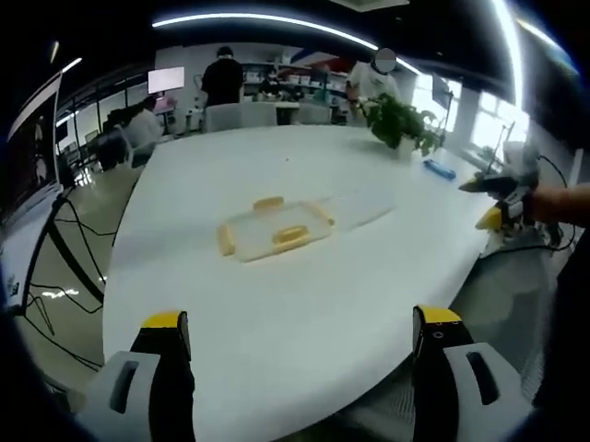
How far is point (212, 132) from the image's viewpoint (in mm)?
959

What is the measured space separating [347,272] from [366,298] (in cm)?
5.2

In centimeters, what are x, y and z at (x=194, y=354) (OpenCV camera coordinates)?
(-12.2, 15.3, 16.0)

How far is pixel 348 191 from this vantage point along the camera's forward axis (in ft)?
1.578

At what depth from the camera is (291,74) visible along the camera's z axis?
4268mm

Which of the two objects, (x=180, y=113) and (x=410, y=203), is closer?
(x=410, y=203)

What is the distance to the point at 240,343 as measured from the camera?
183 millimetres

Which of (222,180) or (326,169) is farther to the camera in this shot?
(326,169)

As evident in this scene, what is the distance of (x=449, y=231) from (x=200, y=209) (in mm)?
587

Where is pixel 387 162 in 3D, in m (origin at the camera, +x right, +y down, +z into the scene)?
(0.361, -0.242, 0.732)

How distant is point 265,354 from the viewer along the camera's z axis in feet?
0.584

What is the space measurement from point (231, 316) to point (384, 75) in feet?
6.837

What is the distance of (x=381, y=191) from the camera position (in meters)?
0.509

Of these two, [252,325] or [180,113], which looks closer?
[252,325]

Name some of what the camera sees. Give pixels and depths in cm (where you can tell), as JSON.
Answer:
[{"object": "big white table", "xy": [277, 304], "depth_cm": 23.2}, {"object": "blue pack", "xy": [441, 168], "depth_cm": 74.6}, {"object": "potted green plant", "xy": [398, 122], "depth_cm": 69.1}, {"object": "clear plastic container", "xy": [273, 231]}]

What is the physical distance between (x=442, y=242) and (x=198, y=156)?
0.806 metres

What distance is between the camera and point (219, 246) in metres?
0.301

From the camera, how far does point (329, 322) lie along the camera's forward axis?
21.6cm
